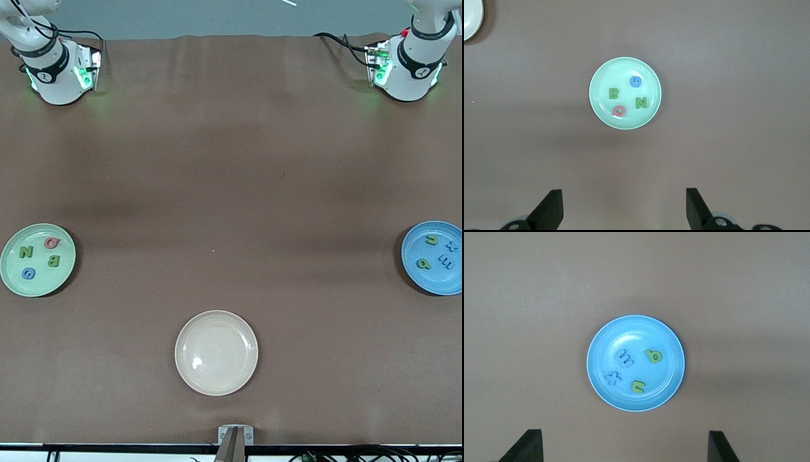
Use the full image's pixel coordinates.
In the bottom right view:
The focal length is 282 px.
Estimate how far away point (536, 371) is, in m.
0.599
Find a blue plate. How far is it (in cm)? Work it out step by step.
Pixel: (601, 381)
Edge pixels: (586, 363), (685, 363)
Span in pixels = 685 − 586 = 99 px
Physical span ≈ 20.1 cm
Depth = focal length × physical span ÷ span in pixels = 282 × 20.1 ÷ 99 = 57.3 cm
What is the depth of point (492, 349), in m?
0.596
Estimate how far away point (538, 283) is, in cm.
58.3
